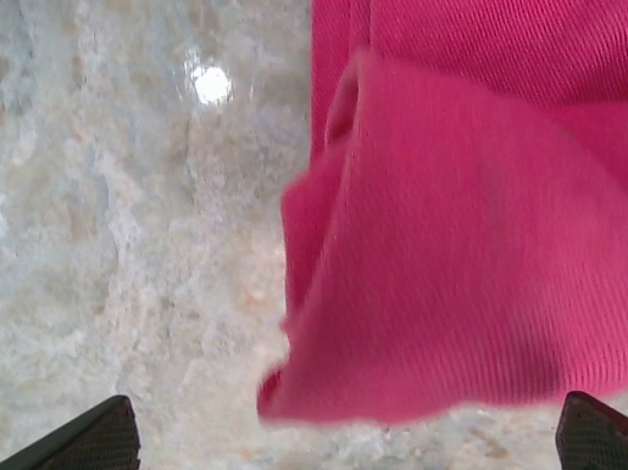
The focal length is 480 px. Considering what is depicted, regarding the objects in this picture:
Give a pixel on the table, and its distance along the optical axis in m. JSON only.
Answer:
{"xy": [99, 203], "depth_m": 0.205}

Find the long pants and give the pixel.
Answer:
(500, 240)

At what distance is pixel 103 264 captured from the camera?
8.58 inches

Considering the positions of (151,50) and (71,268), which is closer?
(151,50)

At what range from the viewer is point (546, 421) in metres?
0.234

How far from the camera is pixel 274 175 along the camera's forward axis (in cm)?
19.2

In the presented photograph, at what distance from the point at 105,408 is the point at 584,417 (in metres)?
0.086

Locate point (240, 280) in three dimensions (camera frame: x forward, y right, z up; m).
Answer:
(0.215, -0.032, -0.021)

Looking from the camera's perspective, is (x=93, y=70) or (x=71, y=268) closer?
(x=93, y=70)

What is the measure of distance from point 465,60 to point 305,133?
2.44 inches

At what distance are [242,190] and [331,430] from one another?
139 millimetres

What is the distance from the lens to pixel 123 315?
9.05 inches

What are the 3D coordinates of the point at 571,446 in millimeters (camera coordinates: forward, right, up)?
(85, 49, -40)

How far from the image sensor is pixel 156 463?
0.275m

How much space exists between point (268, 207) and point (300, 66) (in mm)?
57

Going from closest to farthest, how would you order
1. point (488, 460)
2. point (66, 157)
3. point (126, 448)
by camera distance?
point (126, 448)
point (66, 157)
point (488, 460)

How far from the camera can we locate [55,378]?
0.252 m

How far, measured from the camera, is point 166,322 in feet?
0.751

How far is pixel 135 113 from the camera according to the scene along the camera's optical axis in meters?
0.187
